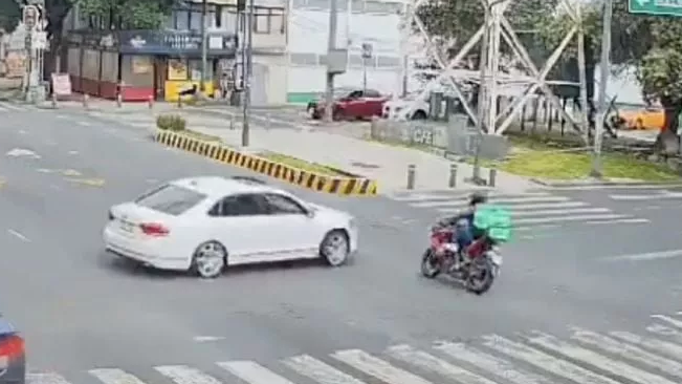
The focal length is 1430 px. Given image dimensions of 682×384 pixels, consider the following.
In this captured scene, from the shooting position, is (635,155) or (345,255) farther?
(635,155)

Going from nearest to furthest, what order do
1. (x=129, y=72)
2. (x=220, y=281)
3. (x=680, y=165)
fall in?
(x=220, y=281) → (x=680, y=165) → (x=129, y=72)

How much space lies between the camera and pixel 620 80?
62.4 meters

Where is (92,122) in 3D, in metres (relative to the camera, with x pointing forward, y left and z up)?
(54.29, 9.44, 2.65)

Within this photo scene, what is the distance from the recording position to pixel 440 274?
23403 millimetres

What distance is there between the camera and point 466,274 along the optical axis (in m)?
22.7

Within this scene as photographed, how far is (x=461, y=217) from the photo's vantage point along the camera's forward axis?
2296cm

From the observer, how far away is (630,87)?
70.7 metres

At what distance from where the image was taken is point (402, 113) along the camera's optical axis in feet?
179

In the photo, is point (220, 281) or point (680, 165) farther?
point (680, 165)

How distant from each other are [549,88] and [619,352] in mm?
35833

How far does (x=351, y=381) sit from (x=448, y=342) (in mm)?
2798

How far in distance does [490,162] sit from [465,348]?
87.2 feet

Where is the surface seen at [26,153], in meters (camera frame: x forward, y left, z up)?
(40.56, 8.94, 1.09)

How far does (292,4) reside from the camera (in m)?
74.2

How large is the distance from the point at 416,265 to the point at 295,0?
5069 cm

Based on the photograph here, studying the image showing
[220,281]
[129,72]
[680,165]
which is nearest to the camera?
[220,281]

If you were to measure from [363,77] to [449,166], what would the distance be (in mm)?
33061

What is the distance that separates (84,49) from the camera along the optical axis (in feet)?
251

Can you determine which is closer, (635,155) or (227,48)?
(635,155)

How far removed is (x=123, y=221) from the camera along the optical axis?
73.7ft

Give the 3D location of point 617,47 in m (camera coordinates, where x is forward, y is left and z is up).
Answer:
(49.32, -9.50, 4.94)

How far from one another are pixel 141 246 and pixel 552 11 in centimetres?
3389
